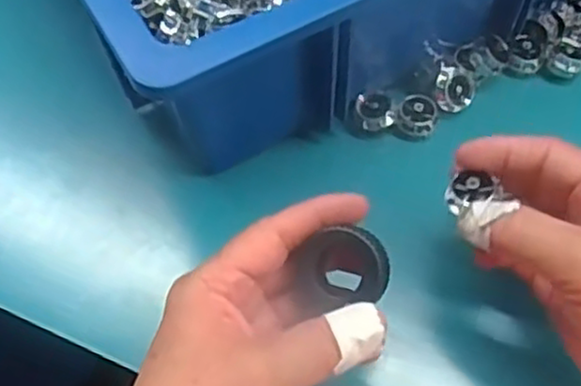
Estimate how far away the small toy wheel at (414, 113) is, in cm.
42.3
